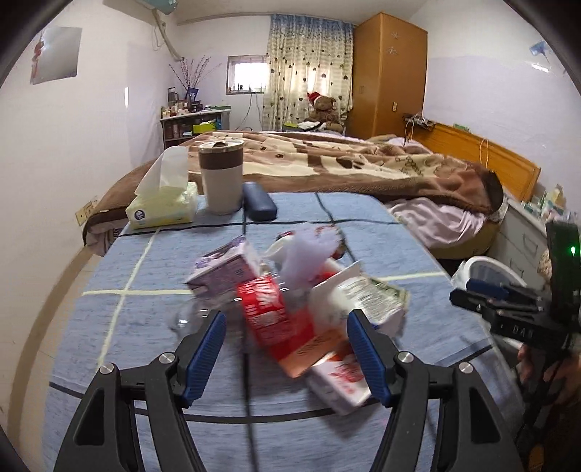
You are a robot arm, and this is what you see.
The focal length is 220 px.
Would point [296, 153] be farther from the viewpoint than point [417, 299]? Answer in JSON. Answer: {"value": true}
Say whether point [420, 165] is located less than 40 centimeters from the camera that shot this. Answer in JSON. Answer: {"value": false}
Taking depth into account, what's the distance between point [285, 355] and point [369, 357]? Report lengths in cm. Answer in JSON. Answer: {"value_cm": 12.0}
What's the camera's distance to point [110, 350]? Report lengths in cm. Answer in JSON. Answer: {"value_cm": 17.1}
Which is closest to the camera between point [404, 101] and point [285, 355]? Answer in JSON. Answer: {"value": "point [285, 355]"}
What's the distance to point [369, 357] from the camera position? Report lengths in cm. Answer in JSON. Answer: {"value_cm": 8.2}
